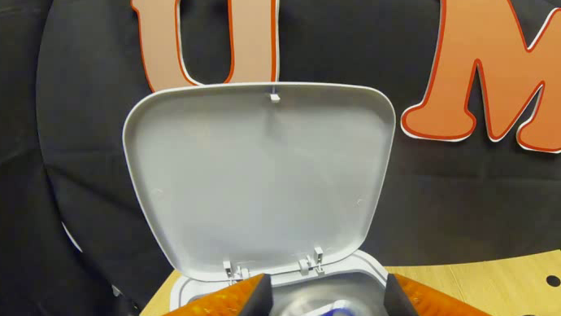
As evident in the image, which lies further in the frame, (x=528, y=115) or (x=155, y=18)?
(x=155, y=18)

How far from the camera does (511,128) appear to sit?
28.9 cm

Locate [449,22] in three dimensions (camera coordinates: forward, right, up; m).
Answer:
(0.242, 0.207, 0.205)

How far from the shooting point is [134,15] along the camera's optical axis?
35.7 cm

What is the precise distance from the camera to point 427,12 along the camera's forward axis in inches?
9.77

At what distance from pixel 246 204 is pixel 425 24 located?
1.052 ft

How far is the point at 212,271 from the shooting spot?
9.14 inches

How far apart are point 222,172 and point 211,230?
64mm

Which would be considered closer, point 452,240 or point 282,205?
point 282,205

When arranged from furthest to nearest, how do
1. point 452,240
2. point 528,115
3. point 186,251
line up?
1. point 452,240
2. point 528,115
3. point 186,251

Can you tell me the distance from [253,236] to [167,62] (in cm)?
34.6

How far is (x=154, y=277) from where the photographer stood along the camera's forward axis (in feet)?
2.246

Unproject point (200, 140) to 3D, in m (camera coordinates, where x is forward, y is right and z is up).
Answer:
(0.171, -0.055, 0.013)

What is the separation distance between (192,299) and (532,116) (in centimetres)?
54.0

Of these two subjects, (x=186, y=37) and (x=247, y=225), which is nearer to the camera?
(x=247, y=225)

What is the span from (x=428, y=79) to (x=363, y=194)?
0.208 metres

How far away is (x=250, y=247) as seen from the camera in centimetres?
23.0

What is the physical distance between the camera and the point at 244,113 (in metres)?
0.169

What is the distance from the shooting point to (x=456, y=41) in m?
0.253

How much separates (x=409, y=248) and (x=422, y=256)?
0.051 m

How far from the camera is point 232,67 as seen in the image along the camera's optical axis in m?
0.350

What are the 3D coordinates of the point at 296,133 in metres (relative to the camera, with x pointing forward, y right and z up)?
(0.186, 0.011, 0.020)

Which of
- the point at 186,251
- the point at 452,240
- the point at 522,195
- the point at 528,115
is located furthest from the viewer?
the point at 452,240
